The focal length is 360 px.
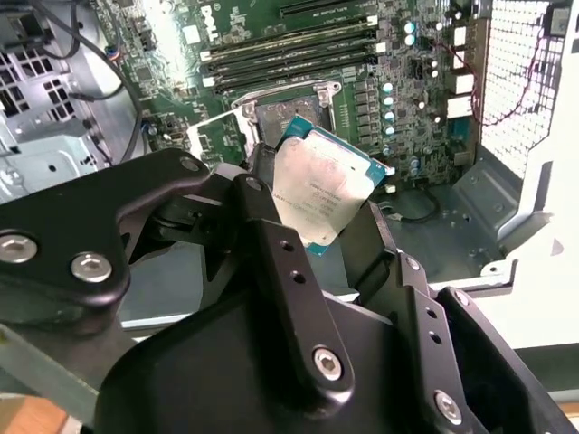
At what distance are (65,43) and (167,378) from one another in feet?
1.220

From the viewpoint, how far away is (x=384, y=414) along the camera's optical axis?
69 mm

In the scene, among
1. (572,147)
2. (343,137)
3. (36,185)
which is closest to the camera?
(572,147)

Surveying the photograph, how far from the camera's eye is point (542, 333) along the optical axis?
274mm

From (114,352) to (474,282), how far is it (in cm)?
24.5

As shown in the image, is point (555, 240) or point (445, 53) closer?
point (555, 240)

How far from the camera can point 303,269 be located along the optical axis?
8.5 cm

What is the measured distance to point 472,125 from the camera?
1.044ft

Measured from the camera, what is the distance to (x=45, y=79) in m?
0.317

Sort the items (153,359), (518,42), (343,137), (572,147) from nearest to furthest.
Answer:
(153,359) → (572,147) → (518,42) → (343,137)

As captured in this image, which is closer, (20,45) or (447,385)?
(447,385)

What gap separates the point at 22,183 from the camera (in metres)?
0.292

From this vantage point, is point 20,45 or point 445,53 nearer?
point 20,45

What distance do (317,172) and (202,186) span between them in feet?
0.180

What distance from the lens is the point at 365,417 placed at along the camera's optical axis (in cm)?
6.7

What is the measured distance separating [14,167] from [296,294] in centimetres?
31.0

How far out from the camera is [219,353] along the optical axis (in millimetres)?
65

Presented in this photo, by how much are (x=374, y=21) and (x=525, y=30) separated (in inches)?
4.15

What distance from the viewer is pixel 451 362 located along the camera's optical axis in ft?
0.272

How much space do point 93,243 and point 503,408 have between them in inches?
4.03

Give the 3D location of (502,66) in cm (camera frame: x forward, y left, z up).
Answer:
(25.3, -15.3, 10.6)

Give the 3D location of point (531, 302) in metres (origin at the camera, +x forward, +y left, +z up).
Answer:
(0.256, -0.176, -0.064)

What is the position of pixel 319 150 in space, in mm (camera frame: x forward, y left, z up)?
(144, -13, 26)
